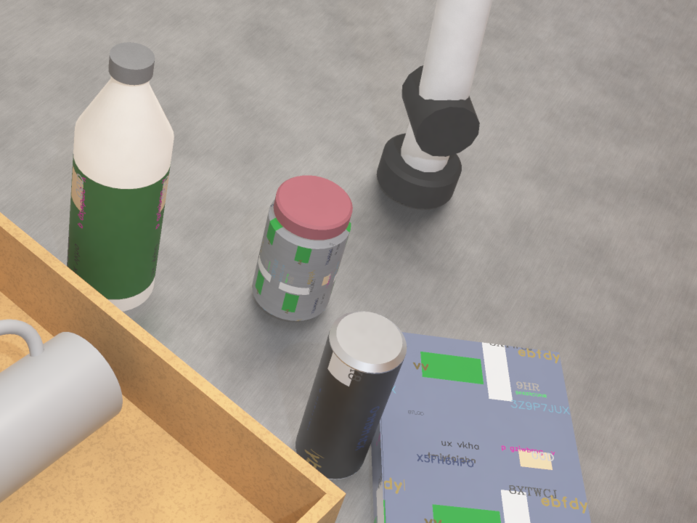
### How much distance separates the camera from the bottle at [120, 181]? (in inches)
31.5 inches

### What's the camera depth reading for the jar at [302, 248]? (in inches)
34.0 inches

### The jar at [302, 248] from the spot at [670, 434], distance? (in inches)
13.5 inches

